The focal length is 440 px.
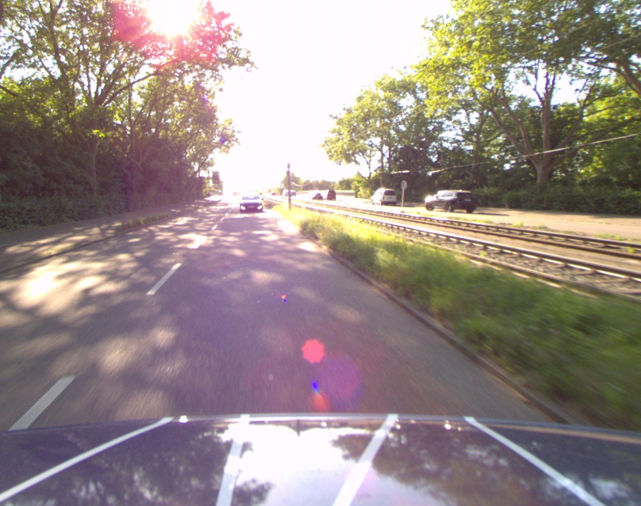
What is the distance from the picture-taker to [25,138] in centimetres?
1670

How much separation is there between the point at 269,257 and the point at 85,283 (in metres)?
4.46

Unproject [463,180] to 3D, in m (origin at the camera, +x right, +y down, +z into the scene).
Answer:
(13.88, -7.54, 46.62)

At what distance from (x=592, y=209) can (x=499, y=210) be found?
617 centimetres

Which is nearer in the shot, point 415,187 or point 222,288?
point 222,288

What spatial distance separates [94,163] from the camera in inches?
993

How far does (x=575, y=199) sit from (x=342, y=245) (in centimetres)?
2567

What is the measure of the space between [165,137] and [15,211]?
30530mm

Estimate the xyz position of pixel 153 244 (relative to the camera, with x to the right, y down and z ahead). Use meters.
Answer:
(-5.70, -0.25, 14.11)

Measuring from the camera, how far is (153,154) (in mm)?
38977

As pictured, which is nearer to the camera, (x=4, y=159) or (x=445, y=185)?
(x=4, y=159)

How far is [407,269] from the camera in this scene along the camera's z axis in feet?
24.0

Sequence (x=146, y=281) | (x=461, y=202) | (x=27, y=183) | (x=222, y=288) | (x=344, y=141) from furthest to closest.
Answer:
(x=344, y=141)
(x=461, y=202)
(x=27, y=183)
(x=146, y=281)
(x=222, y=288)

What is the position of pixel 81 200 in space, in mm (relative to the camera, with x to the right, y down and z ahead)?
(-13714, -2908, 22827)

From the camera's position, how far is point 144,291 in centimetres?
737

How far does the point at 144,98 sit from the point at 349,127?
3504cm

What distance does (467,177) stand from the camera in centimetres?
4442

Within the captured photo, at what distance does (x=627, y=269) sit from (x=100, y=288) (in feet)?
30.9

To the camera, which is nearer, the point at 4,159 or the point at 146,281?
the point at 146,281

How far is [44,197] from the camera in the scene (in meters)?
22.2

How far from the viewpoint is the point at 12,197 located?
1622 centimetres

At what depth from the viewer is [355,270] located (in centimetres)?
871

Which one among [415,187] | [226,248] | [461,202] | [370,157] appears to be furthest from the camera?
[370,157]
